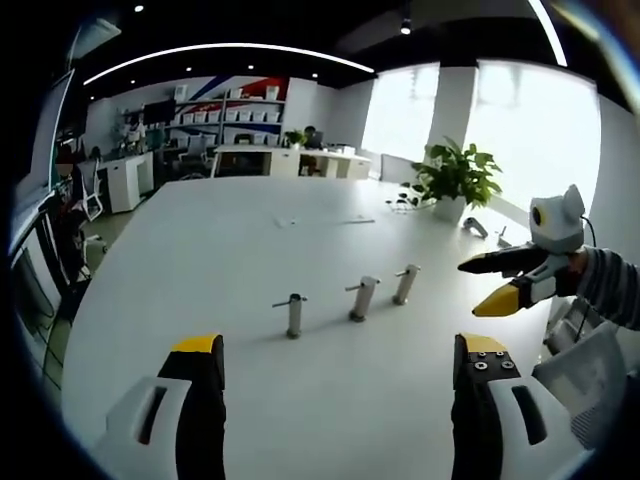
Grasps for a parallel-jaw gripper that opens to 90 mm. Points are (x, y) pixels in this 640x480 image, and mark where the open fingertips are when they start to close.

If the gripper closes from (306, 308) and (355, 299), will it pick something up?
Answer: No

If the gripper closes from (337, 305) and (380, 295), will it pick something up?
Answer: Yes

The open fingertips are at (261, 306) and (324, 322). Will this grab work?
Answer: Yes

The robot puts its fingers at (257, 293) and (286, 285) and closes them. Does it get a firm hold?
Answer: No

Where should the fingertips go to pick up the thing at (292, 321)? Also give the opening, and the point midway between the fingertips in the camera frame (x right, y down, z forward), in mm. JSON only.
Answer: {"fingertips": [[277, 322], [307, 309]], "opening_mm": 42, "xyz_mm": [-47, 80, 229]}

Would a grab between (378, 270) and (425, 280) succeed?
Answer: No

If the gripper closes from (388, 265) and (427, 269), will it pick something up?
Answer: No

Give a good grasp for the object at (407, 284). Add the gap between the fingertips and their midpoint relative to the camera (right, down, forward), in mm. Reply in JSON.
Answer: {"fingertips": [[381, 280], [425, 285]], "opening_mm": 76, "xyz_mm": [108, 59, 314]}

